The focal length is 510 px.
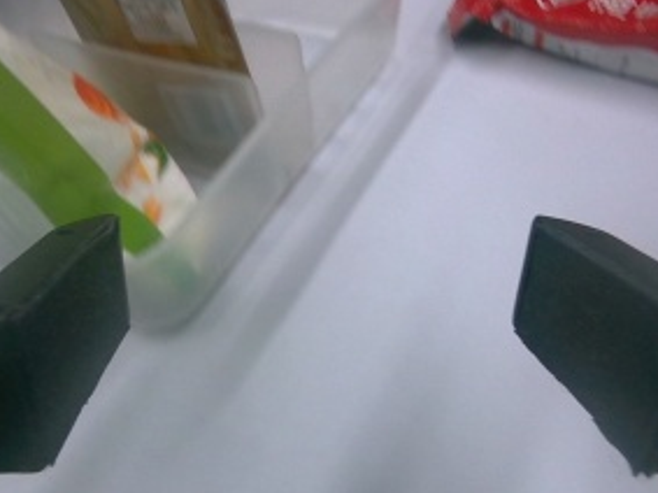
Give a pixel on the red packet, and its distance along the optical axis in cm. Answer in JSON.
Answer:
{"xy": [633, 24], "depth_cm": 24.3}

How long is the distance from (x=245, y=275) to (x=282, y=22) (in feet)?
0.681

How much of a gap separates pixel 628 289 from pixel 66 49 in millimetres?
230

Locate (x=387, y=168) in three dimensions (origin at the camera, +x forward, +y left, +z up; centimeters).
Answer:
(23.8, -2.6, 3.6)

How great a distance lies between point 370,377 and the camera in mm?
172

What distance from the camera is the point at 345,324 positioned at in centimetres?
18.6

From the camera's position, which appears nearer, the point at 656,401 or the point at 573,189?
the point at 656,401

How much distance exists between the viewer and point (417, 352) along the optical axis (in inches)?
7.00

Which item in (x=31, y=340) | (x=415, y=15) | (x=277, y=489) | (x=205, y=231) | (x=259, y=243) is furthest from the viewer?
(x=415, y=15)

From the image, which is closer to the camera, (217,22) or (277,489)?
(277,489)

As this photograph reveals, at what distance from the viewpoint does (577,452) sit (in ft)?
0.504

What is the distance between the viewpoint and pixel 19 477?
6.13 inches

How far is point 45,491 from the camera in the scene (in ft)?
0.500

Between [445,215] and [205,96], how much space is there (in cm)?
10.9

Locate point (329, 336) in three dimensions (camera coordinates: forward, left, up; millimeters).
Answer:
(184, 0, -33)

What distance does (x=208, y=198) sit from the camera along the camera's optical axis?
163mm

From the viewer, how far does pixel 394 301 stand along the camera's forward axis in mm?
192

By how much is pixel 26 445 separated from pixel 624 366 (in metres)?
0.088
